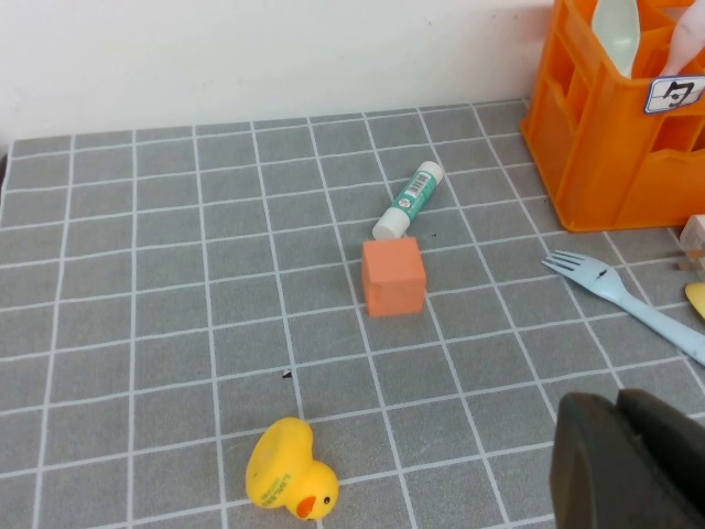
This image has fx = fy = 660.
**Question:** Can you tell me which is farther away, the spot at pixel 534,483 or the spot at pixel 466,58? Tell me briefly.
**Answer:** The spot at pixel 466,58 is deeper.

**Question:** Can you tell me which is farther away, the spot at pixel 402,141 or the yellow duck at 288,467? Tell me briefly.
**Answer:** The spot at pixel 402,141 is deeper.

**Question:** Can you tell me which is farther away, the spot at pixel 581,370 or the spot at pixel 289,206? Tell me briefly.
**Answer:** The spot at pixel 289,206 is deeper.

**Question:** Camera distance of the spot at pixel 477,196 (centimeters)? Tell me briefly.
**Answer:** It's 53.1 cm away.

**Question:** how far away is the spot at pixel 289,206 from the spot at pixel 534,483
Answer in centimeters. Tell me briefly.
**Answer:** That's roughly 27.1 cm.

**Question:** Checking: how far is the spot at pixel 700,267 from my camera right now (centimeters)? Tell me briefly.
**Answer:** The depth is 47.4 cm.

**Question:** I need the actual distance from the yellow duck at 288,467 to the spot at pixel 477,196, not the on-screen one. Answer in centimeters. Tell me briefly.
**Answer:** approx 28.4 cm

**Question:** Checking: how far is the spot at pixel 581,370 from the spot at pixel 402,141 (centimeters)? Tell me briefly.
**Answer:** Straight line: 25.4 cm.

